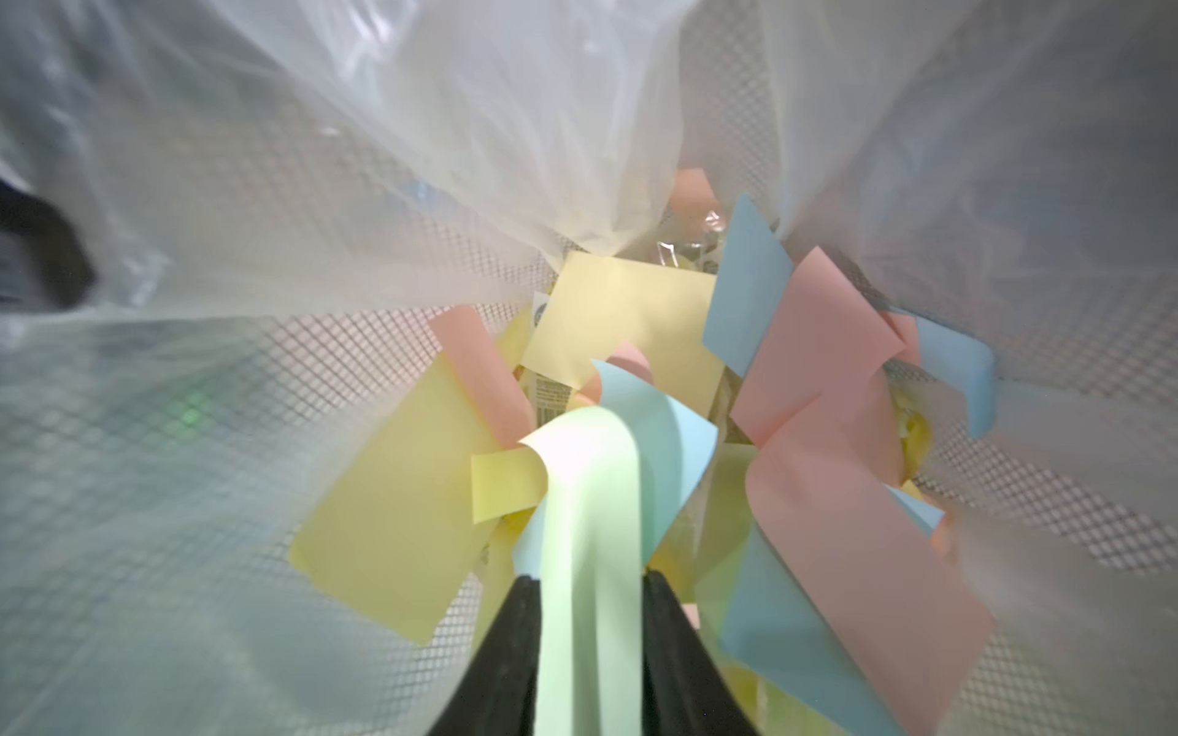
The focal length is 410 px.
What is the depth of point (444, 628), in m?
0.14
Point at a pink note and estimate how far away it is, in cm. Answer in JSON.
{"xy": [492, 389], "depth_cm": 15.5}
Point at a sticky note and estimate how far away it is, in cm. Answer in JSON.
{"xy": [758, 267], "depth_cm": 13.8}
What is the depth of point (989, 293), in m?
0.11
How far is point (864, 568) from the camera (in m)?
0.12
